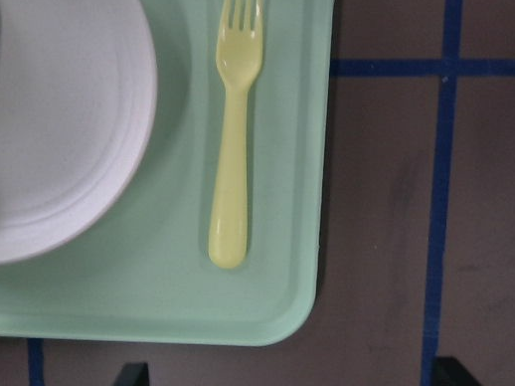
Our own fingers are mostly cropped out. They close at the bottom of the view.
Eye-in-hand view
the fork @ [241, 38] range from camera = 10 inches
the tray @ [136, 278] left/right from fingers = Left 3 inches
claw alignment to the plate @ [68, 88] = Left 5 inches; up 4 inches
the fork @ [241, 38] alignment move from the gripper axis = Left 1 inch; up 5 inches
